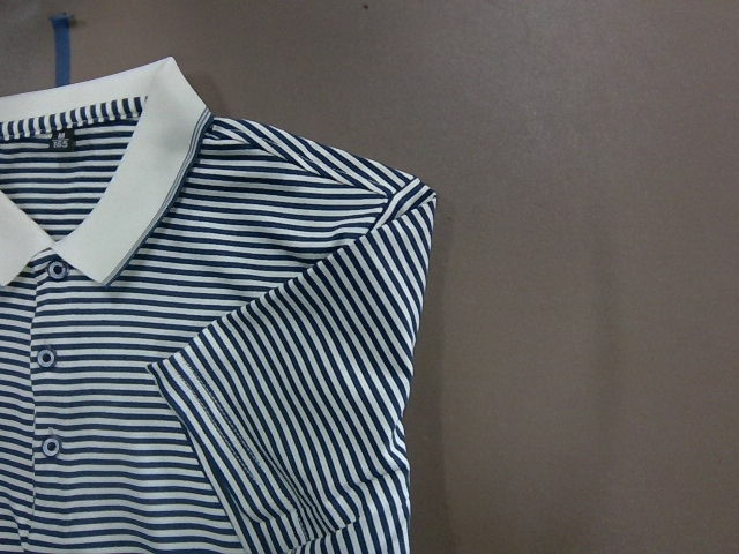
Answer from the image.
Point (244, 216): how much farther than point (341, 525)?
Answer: 4.0 centimeters
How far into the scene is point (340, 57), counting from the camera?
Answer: 29.5 centimeters
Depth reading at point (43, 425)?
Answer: 29.6 centimeters
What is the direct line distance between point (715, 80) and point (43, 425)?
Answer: 39.9 centimeters
